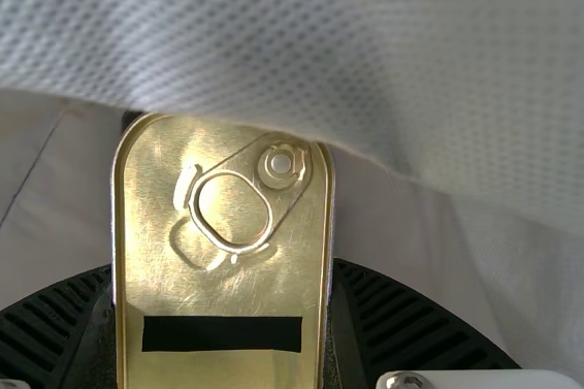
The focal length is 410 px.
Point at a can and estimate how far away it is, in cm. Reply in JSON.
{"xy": [223, 206], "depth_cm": 9.8}
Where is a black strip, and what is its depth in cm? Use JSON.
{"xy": [167, 333], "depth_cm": 10.1}
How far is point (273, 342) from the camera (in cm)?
10.2
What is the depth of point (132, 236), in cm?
9.8
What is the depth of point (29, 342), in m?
0.082
